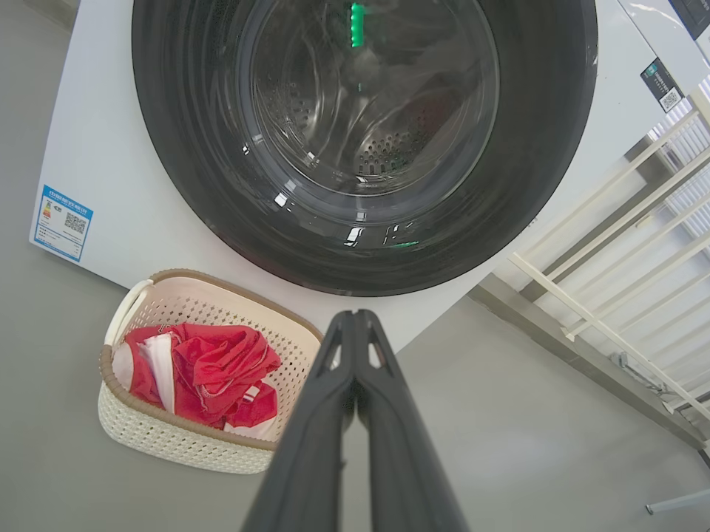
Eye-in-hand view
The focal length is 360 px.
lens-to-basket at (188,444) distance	426 millimetres.
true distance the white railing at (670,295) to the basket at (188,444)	2309 millimetres.
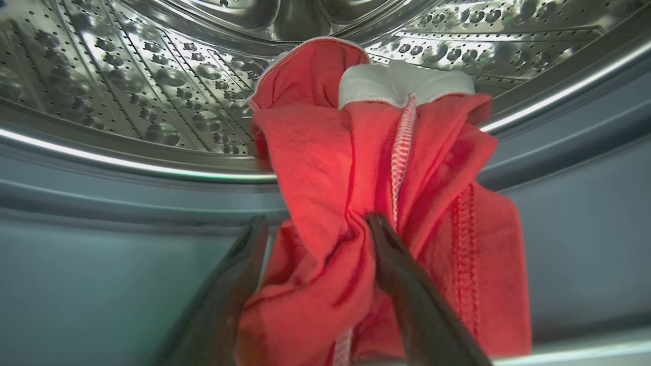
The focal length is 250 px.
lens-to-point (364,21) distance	328 millimetres.
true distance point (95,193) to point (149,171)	22 millimetres.
